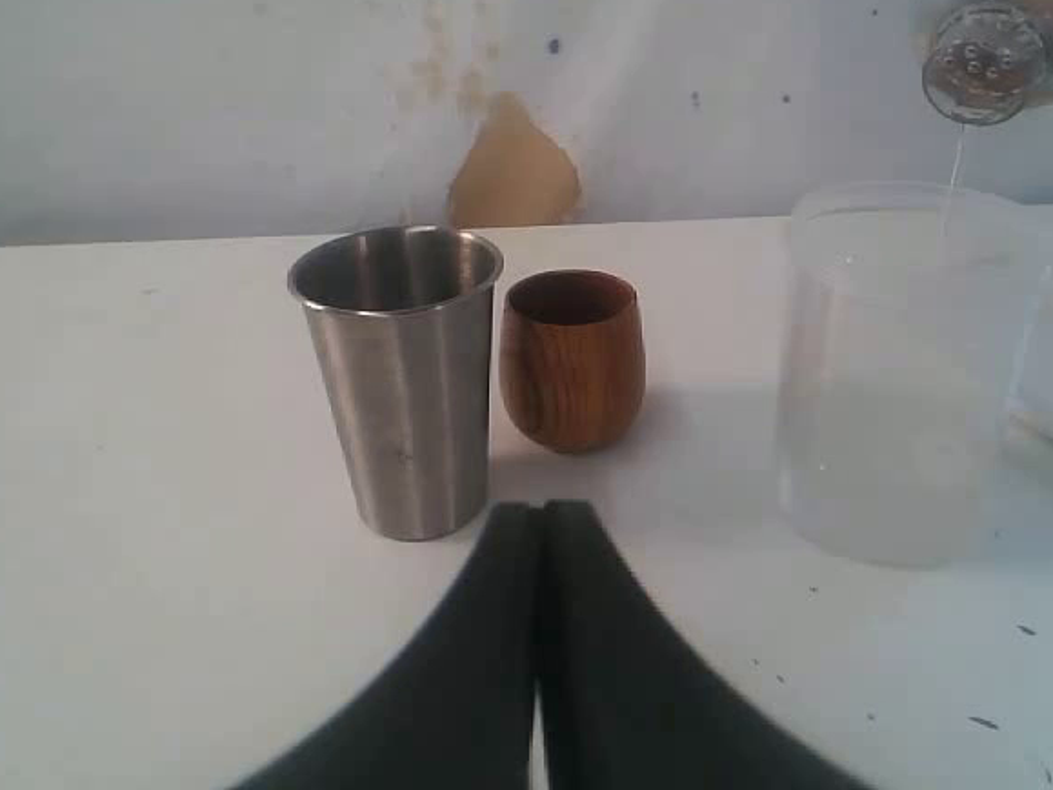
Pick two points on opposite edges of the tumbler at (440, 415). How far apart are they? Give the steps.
Physical size ≈ 14.0 cm
Edge pixels: (382, 227), (472, 518)
Size in pixels = √((472 - 382)² + (518 - 227)²) = 305 px
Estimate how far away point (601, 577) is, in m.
0.094
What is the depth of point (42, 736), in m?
0.321
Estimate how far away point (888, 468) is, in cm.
36.1
